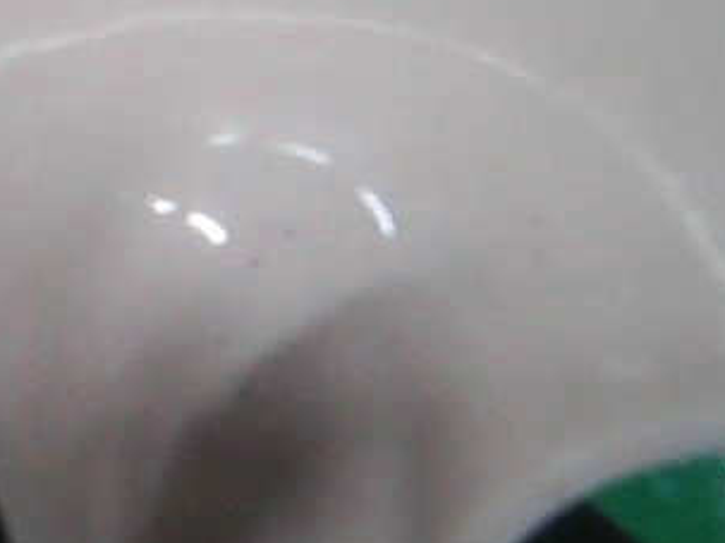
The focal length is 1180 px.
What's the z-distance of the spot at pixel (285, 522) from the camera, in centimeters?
approx. 9.4 cm
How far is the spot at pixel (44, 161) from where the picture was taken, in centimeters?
approx. 10.8 cm
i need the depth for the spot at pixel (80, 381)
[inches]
approx. 3.9 in
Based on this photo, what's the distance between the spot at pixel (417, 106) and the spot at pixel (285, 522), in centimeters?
approx. 4.2 cm
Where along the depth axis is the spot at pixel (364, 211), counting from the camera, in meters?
approx. 0.111 m
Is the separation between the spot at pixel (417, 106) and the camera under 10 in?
yes
